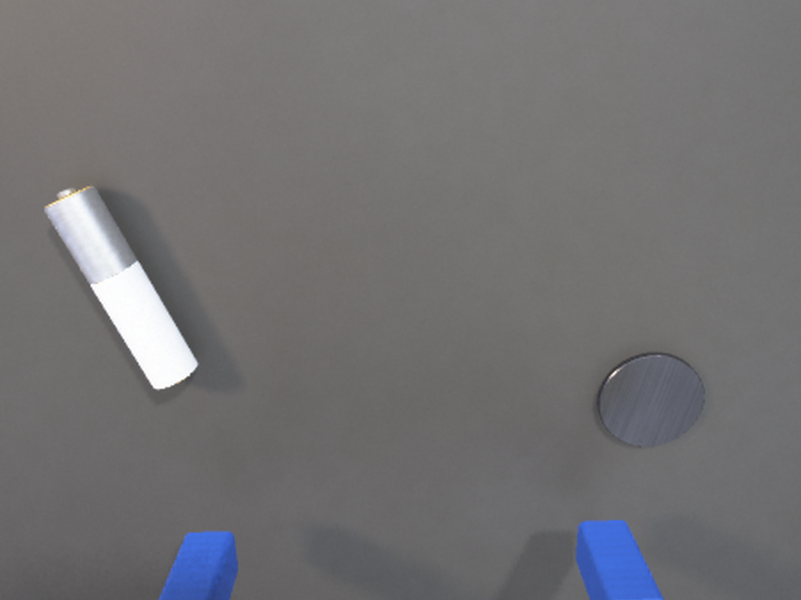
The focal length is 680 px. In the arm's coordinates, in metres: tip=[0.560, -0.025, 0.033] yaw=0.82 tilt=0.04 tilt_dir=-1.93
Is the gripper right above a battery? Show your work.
Battery: pixel (121, 286)
Going straight down, the gripper lands at: (407, 497)
Error right in the picture ~ -0.057 m
Error up in the picture ~ 0.061 m
Picture right, in the arm's axes = (cos(yaw), sin(yaw)) = (cos(0.82), sin(0.82)) = (0.682, 0.731)
Picture up, in the arm's axes = (-sin(yaw), cos(yaw)) = (-0.731, 0.682)
Move = error right * picture right + error up * picture up = -0.057 * (0.682, 0.731) + 0.061 * (-0.731, 0.682) = (-0.083, 0.000) m
Target = tip + move = (0.560, -0.025) + (-0.083, 0.000) = (0.477, -0.025) m
Length of the move = sqrt((-0.083)**2 + 0.000**2) = 0.083 m
Lined up (within 0.02 m)? 0.083 >= 0.02, so no
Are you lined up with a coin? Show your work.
Coin: pixel (650, 398)
Going straight down, the gripper lands at: (407, 497)
Error right in the picture ~ 0.055 m
Error up in the picture ~ 0.029 m
Picture right, in the arm's axes = (cos(yaw), sin(yaw)) = (cos(0.82), sin(0.82)) = (0.682, 0.731)
Picture up, in the arm's axes = (-sin(yaw), cos(yaw)) = (-0.731, 0.682)
Move = error right * picture right + error up * picture up = 0.055 * (0.682, 0.731) + 0.029 * (-0.731, 0.682) = (0.016, 0.060) m
Target = tip + move = (0.560, -0.025) + (0.016, 0.060) = (0.576, 0.035) m
Length of the move = sqrt(0.016**2 + 0.060**2) = 0.062 m
Lined up (within 0.02 m)? 0.062 >= 0.02, so no
